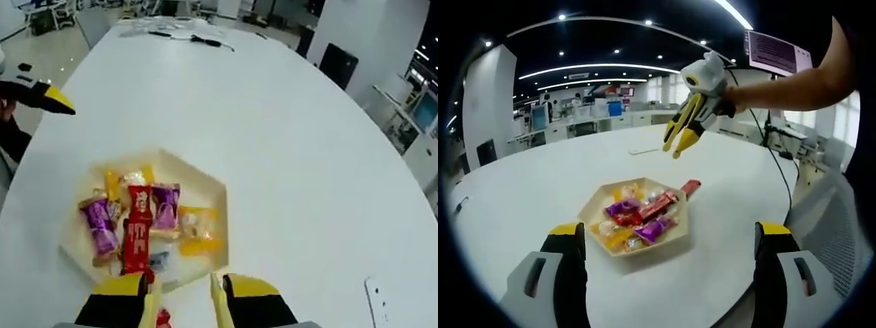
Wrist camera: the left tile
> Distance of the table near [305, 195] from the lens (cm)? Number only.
37.5
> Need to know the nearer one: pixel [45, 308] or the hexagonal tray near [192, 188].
pixel [45, 308]
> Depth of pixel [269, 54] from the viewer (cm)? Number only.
104.4
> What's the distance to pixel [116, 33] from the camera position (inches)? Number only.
34.0
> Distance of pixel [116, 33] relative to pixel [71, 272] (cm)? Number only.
108.9
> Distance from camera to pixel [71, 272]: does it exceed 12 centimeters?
yes
